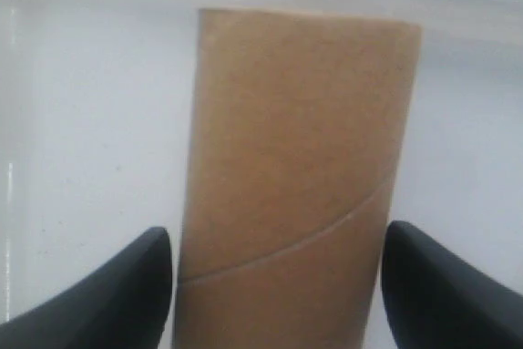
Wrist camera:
Input: Which way, and how far, should the hand shift sideways to be centered on the cardboard tube near column 303, row 95?
Output: 4 mm right.
Input: Up or down, in the image from the gripper's camera, to point the fingers at the cardboard tube near column 303, row 95?
Output: Up.
